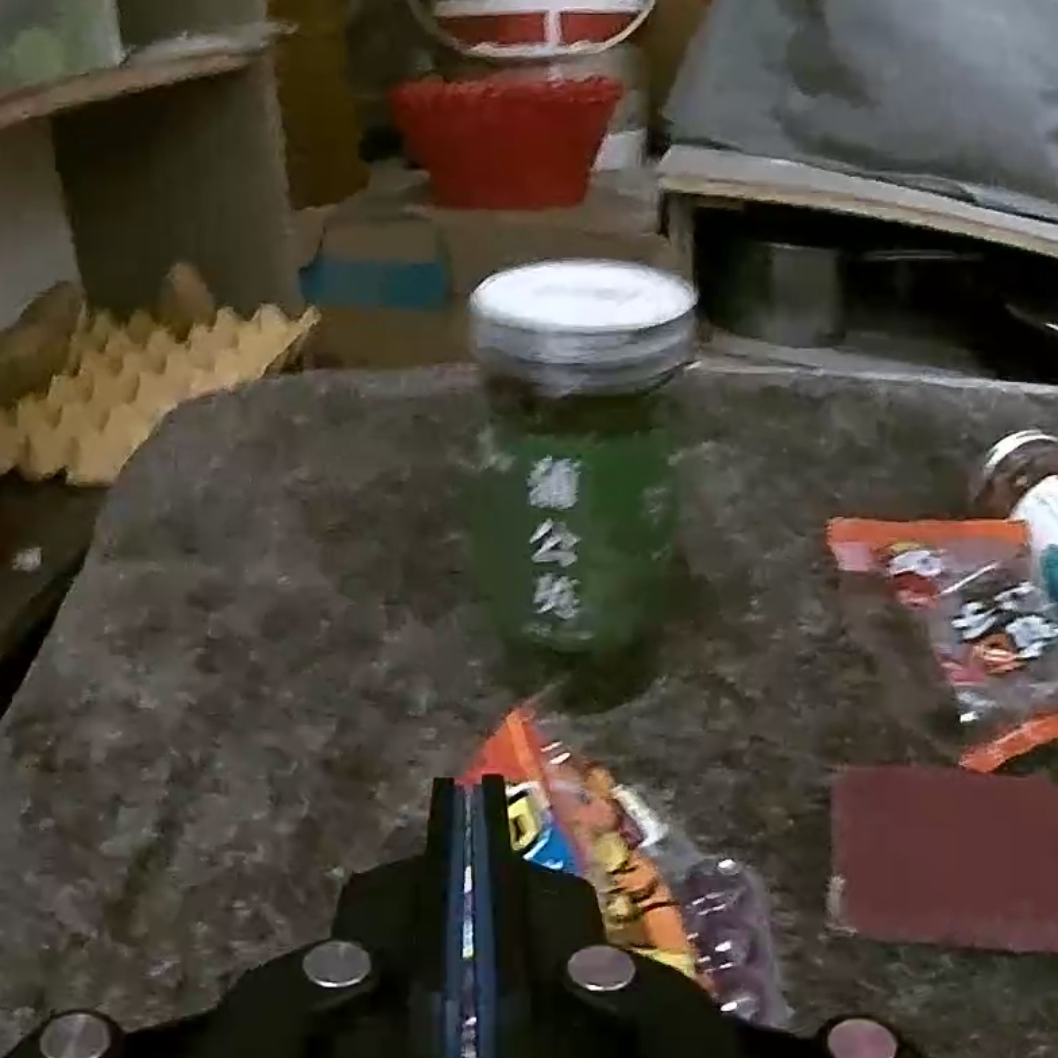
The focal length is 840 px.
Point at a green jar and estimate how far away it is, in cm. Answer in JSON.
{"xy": [582, 346], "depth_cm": 19.5}
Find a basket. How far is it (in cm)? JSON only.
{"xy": [499, 145], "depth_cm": 68.8}
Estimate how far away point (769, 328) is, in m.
0.849
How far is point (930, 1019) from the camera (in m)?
0.168
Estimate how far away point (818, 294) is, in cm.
81.9
